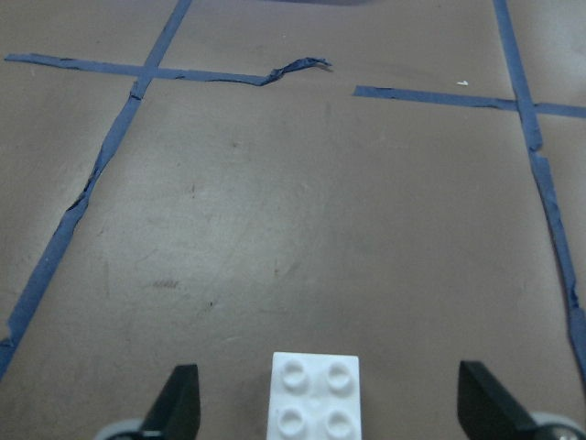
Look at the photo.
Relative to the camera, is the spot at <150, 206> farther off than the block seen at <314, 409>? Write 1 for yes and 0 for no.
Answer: 1
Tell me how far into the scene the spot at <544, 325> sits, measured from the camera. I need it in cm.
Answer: approximately 18.3 cm
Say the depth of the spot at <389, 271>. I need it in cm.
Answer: approximately 19.8 cm
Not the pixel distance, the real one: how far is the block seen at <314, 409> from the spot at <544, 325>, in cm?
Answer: approximately 11.0 cm
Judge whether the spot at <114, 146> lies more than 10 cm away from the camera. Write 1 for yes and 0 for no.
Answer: 1
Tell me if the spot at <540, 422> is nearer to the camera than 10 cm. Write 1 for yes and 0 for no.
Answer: 0
